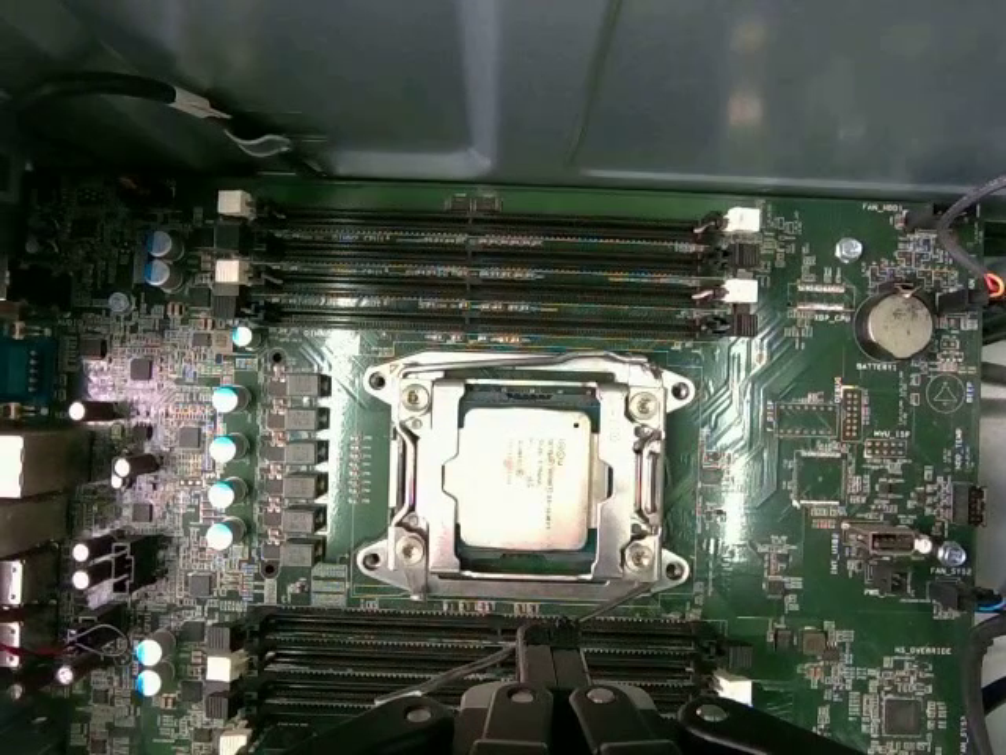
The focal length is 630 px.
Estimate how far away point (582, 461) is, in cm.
18.6
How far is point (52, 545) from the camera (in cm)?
19.2
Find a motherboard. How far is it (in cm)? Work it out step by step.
Pixel: (396, 423)
Edges: (491, 187), (491, 651)
Apparent size = 651 - 187 = 464 px
Actual size ≈ 14.2 cm
Depth = focal length * actual size / apparent size = 630 * 14.2 / 464 = 19.3 cm
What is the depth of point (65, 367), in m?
0.194
